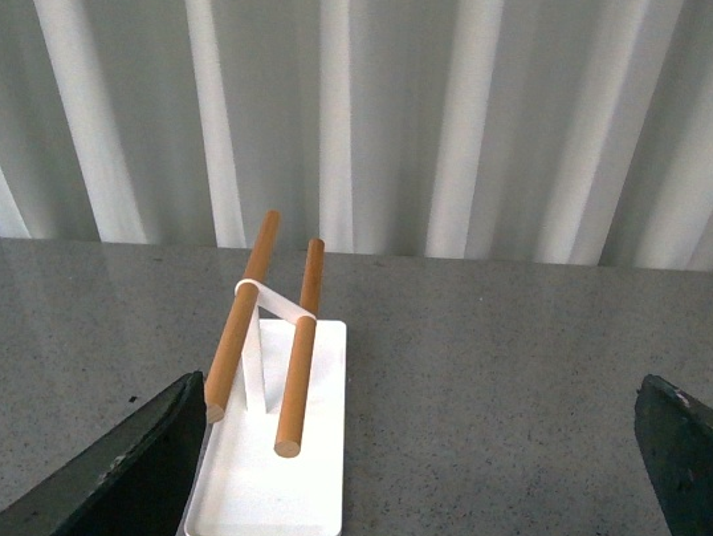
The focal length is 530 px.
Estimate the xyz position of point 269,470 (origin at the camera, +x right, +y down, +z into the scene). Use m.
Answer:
(-0.066, 0.155, 0.402)

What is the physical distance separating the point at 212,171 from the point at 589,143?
454mm

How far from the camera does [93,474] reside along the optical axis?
70 mm

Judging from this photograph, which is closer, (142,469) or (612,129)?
(142,469)

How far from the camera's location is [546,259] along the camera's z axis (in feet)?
2.36

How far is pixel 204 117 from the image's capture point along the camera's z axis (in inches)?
24.28

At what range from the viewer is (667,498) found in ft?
0.29

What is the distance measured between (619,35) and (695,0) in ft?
0.29

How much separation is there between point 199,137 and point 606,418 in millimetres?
546

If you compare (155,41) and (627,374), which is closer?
(627,374)

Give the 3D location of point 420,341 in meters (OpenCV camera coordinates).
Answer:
(0.067, 0.077, 0.549)

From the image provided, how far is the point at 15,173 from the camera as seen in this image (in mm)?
669

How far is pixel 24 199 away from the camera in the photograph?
0.69 meters

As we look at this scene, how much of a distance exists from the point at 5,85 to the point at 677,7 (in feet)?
2.46

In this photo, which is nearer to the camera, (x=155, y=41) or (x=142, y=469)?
(x=142, y=469)

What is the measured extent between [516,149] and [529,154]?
2.2 cm

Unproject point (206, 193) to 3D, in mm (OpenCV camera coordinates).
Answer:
(-197, -98, 701)

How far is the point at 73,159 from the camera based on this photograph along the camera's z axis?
0.68 meters

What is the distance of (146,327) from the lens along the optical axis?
0.56m

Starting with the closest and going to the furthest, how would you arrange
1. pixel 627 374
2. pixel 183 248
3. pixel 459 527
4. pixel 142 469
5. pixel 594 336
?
pixel 142 469, pixel 459 527, pixel 627 374, pixel 594 336, pixel 183 248

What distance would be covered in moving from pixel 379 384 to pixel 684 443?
0.42 metres

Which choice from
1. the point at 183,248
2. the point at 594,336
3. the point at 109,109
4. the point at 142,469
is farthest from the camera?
the point at 183,248

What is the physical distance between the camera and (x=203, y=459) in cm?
40.5
